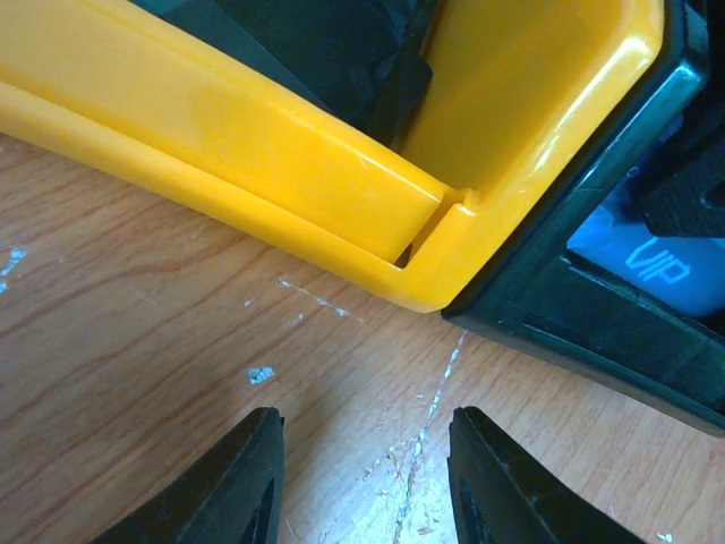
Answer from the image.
Question: Tell me if the tool tip is pointed at the yellow tray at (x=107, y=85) with no more than 40 mm of miss.
Answer: no

Question: In the direction the gripper is pointing, how far off is the yellow tray in millimeters?
Answer: about 6 mm

